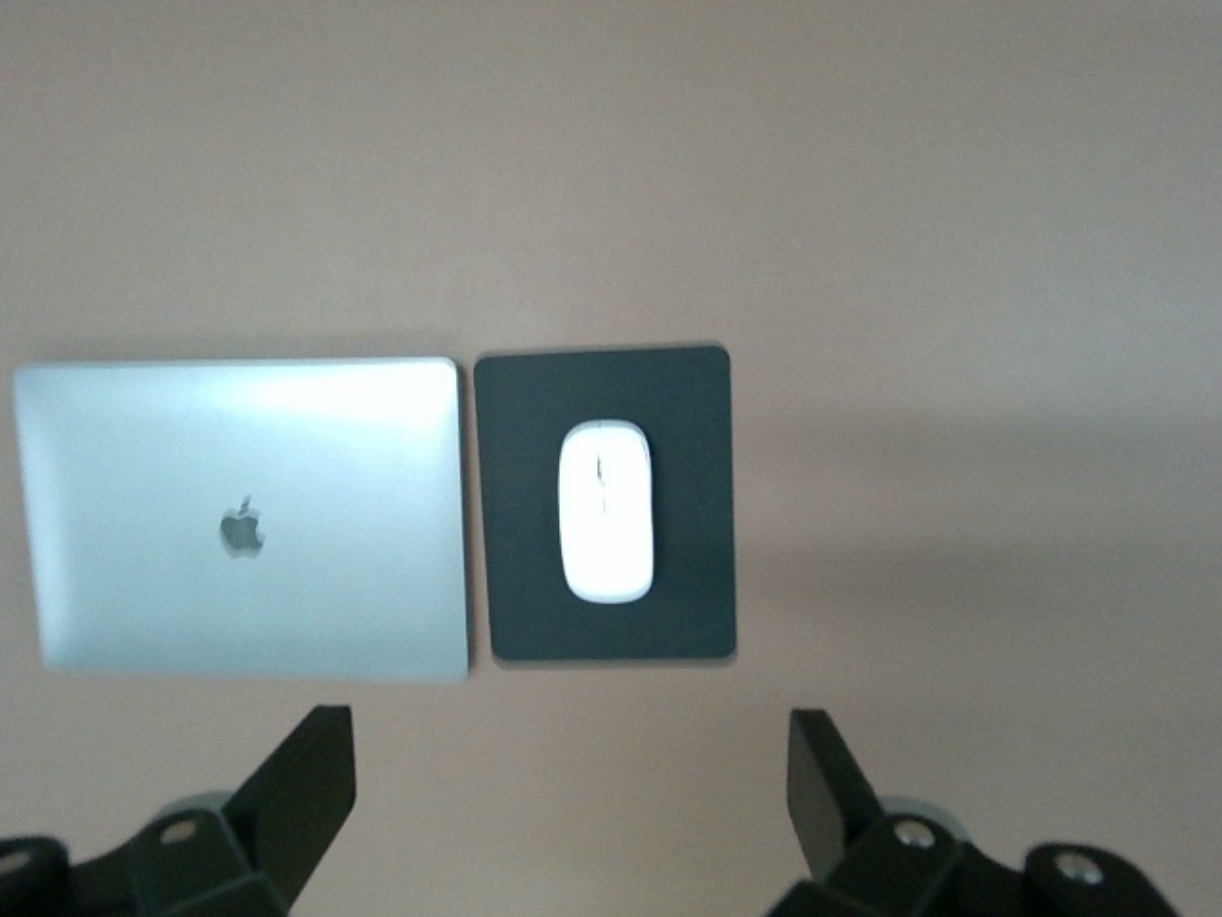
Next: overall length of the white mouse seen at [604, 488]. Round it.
11 cm
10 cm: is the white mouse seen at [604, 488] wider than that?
nope
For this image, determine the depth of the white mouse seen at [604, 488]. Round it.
46 cm
